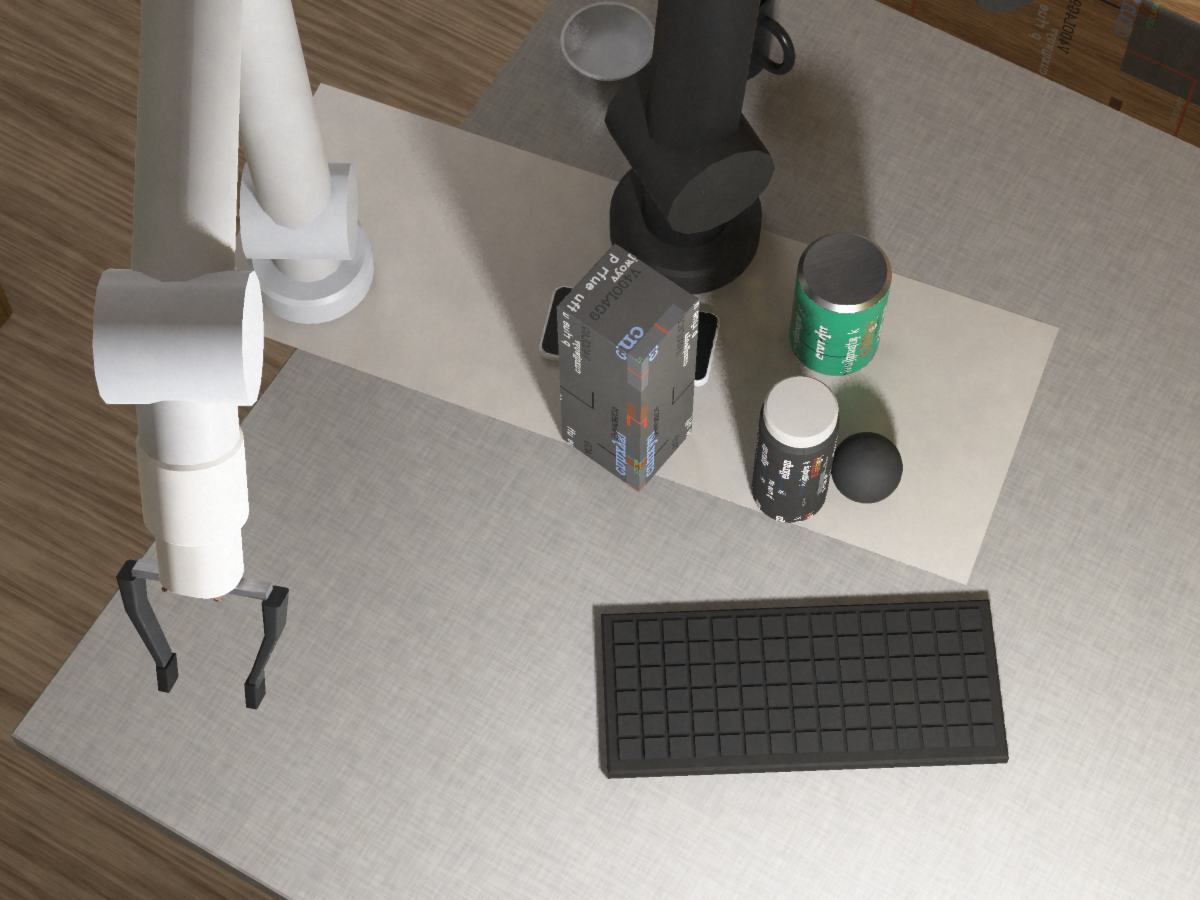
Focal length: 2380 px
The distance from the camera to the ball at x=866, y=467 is 6.1 feet.
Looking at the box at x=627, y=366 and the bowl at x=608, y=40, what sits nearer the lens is the box.
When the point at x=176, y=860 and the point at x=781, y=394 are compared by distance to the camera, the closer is the point at x=781, y=394.
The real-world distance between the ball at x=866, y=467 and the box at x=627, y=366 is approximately 0.8 feet.
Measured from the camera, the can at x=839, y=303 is 6.1 feet away.
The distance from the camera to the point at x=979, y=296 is 6.5 feet.
